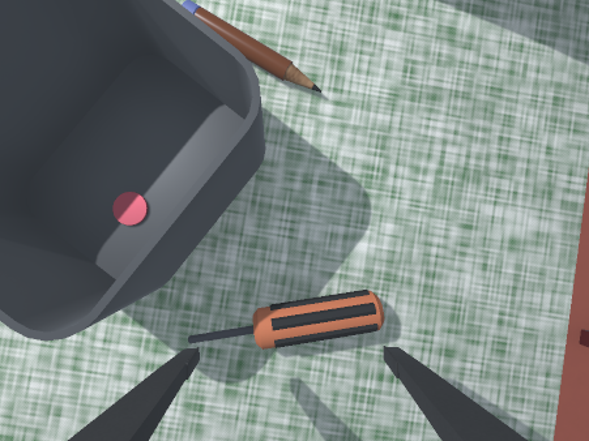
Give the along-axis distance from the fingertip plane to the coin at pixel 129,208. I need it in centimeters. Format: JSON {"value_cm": 5.1}
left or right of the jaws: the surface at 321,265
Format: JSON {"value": "right"}
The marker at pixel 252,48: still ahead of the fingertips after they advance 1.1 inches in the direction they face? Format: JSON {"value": true}
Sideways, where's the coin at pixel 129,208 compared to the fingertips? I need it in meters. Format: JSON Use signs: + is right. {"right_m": -0.091}
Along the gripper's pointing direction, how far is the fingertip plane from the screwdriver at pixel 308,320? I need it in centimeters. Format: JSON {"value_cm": 3.6}
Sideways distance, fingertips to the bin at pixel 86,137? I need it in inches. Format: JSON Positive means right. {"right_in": -4.6}
